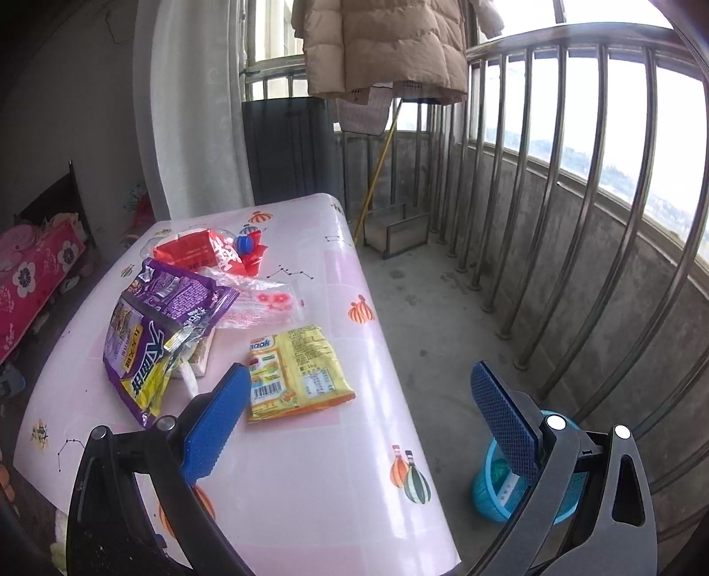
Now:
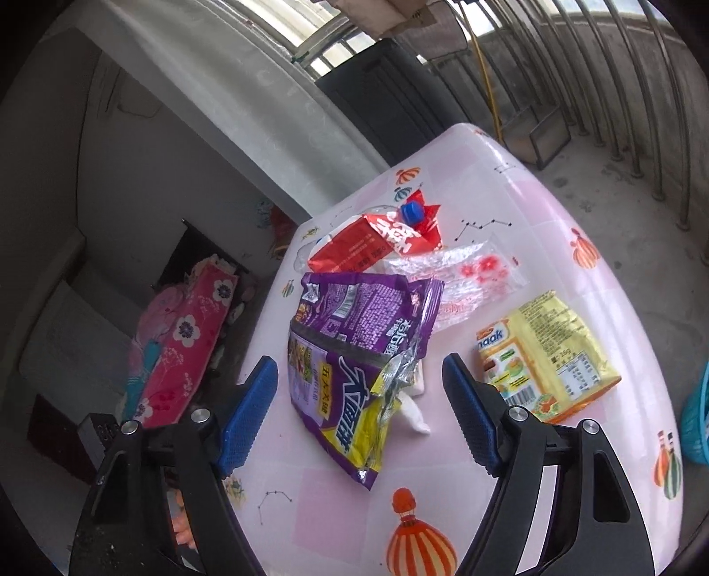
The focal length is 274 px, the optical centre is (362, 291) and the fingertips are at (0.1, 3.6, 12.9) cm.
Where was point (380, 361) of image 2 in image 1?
[177, 327]
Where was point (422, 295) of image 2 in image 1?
[220, 295]
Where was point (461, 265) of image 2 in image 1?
[260, 292]
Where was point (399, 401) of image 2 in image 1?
[182, 361]
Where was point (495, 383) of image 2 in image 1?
[254, 374]
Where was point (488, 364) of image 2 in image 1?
[253, 360]
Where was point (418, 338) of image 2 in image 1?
[207, 323]
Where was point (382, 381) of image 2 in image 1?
[174, 340]
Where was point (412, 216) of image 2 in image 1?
[243, 247]
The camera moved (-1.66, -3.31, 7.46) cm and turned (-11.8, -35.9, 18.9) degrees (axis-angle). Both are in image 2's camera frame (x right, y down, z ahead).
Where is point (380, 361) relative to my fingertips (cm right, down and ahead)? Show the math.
Same point in image 1: (177, 327)
Lens distortion: too large to triangulate
Depth ≈ 17.2 cm
Right of the camera = (x − centre x) × depth ÷ focal length = (380 − 362) × 17.2 ÷ 274 = 1.1 cm
Down from the camera = (y − centre y) × depth ÷ focal length = (361 − 291) × 17.2 ÷ 274 = 4.4 cm
Offset = (right, down, depth) − fingertips = (1.1, 4.4, 17.2) − (0.1, 3.6, 12.9) = (1.0, 0.8, 4.3) cm
Between the fingers? no
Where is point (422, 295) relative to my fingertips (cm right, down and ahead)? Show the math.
Same point in image 1: (220, 295)
Lens distortion: too large to triangulate
Depth ≈ 18.6 cm
Right of the camera = (x − centre x) × depth ÷ focal length = (422 − 362) × 18.6 ÷ 274 = 4.1 cm
Down from the camera = (y − centre y) × depth ÷ focal length = (295 − 291) × 18.6 ÷ 274 = 0.3 cm
Offset = (right, down, depth) − fingertips = (4.1, 0.3, 18.6) − (0.1, 3.6, 12.9) = (4.0, -3.3, 5.7) cm
Between the fingers? no
